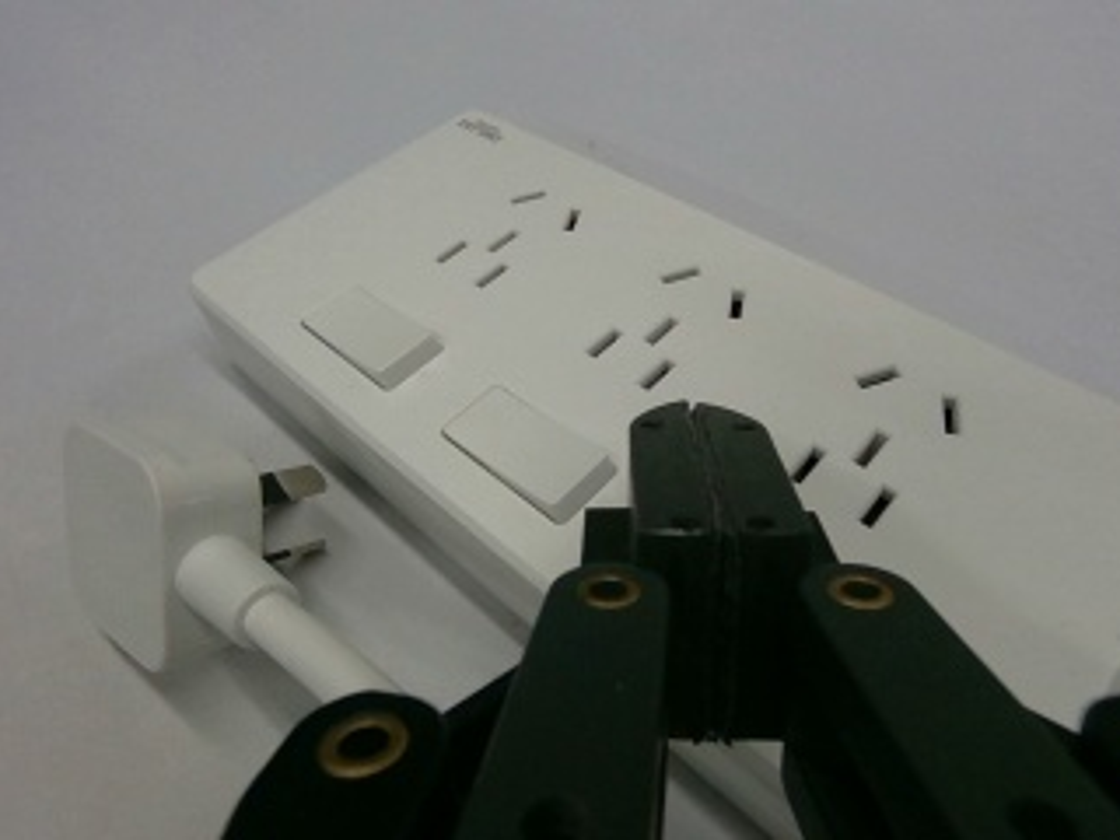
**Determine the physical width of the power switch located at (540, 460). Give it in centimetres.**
About 1.4 cm.

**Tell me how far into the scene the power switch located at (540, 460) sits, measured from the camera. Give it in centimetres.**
About 12.4 cm.

